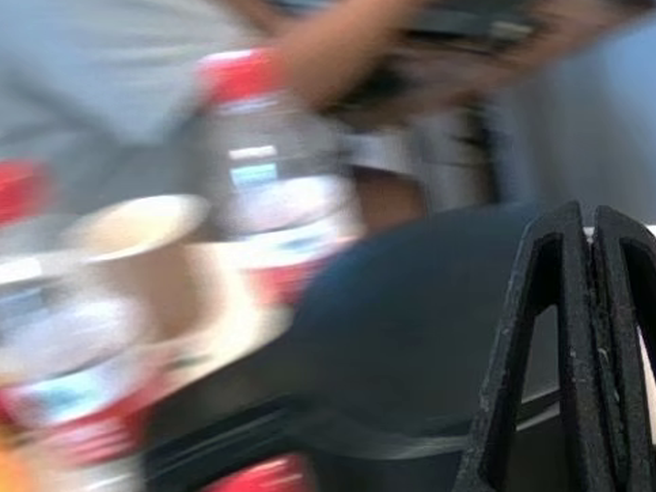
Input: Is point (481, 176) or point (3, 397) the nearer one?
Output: point (3, 397)
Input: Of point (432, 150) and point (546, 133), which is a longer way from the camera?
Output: point (546, 133)
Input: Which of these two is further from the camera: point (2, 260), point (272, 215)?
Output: point (272, 215)
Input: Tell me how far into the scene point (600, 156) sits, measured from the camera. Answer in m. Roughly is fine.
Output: 1.9 m
